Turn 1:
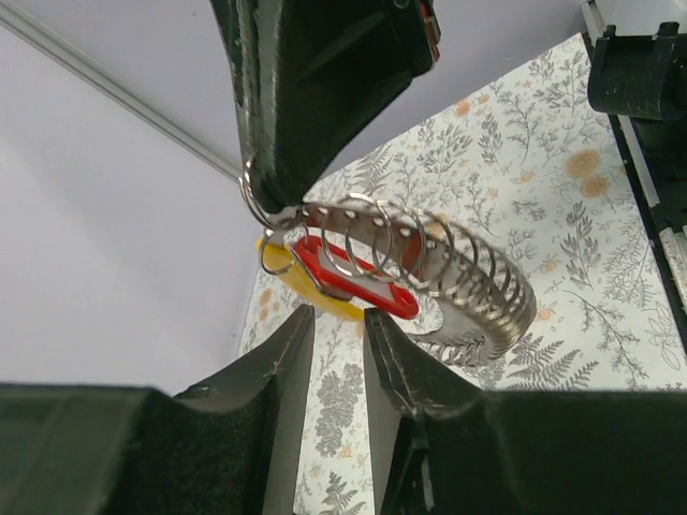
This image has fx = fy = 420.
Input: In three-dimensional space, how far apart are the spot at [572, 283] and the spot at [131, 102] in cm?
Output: 85.3 centimeters
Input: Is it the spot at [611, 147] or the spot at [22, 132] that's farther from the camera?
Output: the spot at [22, 132]
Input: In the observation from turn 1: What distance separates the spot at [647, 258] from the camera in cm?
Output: 40.2 centimeters
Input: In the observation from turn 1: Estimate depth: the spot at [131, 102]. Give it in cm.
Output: 83.3 centimeters
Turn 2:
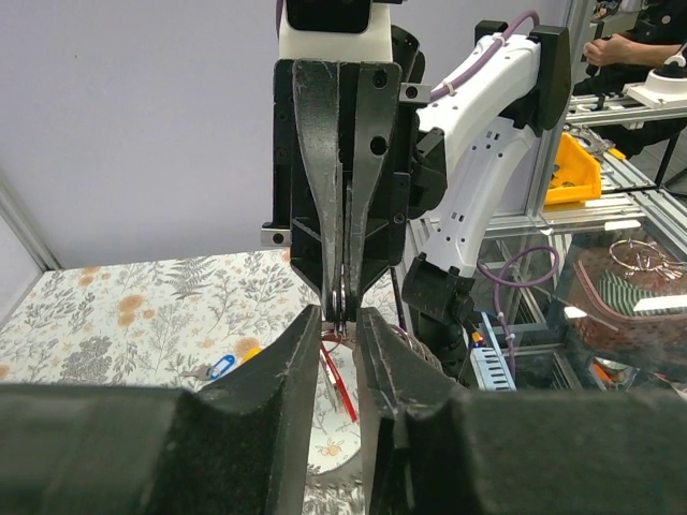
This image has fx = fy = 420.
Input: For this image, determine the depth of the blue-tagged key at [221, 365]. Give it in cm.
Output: 63.2 centimeters
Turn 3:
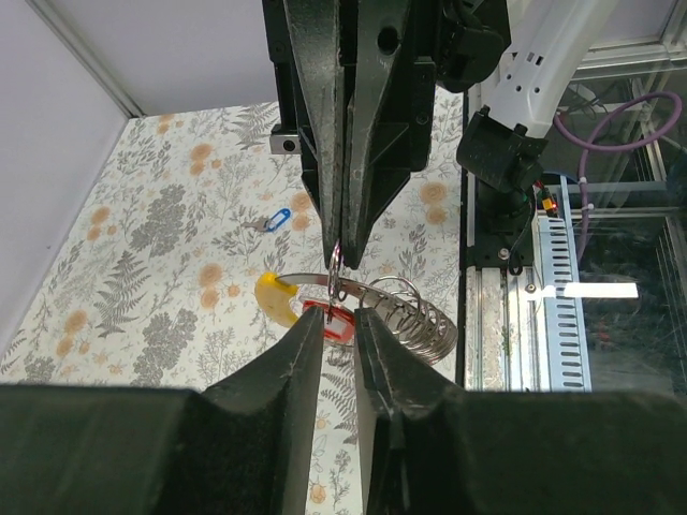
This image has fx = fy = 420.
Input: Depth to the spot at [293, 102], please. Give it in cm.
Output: 20.0 centimeters
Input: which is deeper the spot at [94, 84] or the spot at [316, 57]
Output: the spot at [94, 84]
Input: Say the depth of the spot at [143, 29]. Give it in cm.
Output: 76.4 centimeters
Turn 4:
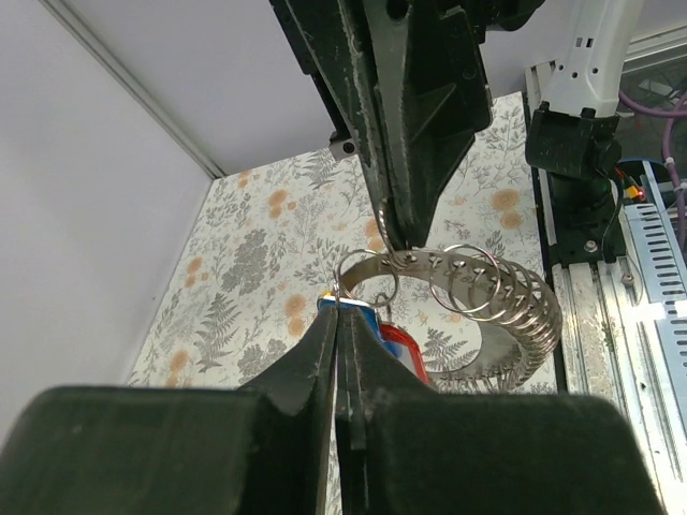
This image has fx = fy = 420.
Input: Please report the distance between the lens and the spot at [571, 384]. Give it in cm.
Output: 43.2 centimeters
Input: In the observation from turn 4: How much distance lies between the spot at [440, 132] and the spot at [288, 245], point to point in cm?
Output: 60.3 centimeters
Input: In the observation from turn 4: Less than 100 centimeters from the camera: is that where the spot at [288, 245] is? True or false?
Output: true
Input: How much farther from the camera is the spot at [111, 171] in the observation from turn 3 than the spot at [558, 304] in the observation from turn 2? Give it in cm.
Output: 16.9 centimeters
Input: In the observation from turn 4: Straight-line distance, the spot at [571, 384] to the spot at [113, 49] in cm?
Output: 96.6 centimeters
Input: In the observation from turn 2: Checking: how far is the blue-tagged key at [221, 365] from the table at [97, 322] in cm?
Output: 27.2 centimeters
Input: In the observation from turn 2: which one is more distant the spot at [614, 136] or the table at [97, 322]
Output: the spot at [614, 136]
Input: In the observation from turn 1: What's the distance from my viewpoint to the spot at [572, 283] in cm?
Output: 44.1 centimeters
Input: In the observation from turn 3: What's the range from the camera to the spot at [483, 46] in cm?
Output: 26.5 centimeters
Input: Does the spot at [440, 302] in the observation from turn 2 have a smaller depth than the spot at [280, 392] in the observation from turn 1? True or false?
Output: false
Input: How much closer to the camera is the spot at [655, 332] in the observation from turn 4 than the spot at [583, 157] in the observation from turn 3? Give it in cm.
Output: 13.3 centimeters
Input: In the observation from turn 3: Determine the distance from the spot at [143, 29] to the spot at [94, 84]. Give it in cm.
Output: 18.0 centimeters
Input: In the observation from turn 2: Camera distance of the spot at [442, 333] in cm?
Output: 57.6 centimeters
